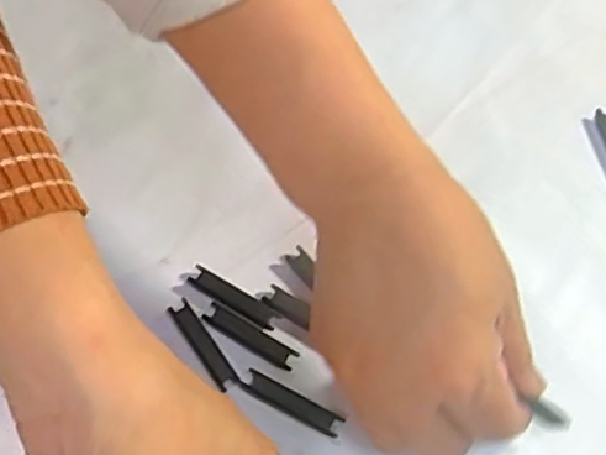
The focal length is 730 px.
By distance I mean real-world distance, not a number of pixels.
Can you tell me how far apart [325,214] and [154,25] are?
0.290ft

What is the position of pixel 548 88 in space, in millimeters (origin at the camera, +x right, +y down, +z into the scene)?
(134, -76, 402)

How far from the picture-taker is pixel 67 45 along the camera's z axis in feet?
1.34

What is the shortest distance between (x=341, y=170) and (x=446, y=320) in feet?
0.20

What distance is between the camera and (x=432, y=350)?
242mm

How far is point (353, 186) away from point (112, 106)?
19.9cm

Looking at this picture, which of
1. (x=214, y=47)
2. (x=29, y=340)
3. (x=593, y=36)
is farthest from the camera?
(x=593, y=36)

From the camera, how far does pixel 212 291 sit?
0.34m

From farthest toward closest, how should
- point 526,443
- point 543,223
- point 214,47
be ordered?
point 543,223 > point 526,443 > point 214,47

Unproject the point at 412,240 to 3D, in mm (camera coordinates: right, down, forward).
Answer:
(37, 4, 246)

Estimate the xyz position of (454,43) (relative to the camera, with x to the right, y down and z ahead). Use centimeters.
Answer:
(8.6, -10.4, 41.6)

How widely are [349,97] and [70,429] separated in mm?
135

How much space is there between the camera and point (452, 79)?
0.41 m

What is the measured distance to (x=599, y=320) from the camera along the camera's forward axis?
345mm

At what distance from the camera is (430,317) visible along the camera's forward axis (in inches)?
9.55

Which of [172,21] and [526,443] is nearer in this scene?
[172,21]

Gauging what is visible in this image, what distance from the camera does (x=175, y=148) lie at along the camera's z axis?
0.38m

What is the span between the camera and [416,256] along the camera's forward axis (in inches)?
9.65

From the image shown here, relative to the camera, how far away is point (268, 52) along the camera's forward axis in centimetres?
23.7

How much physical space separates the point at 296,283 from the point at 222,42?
139 mm

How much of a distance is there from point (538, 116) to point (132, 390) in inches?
10.74
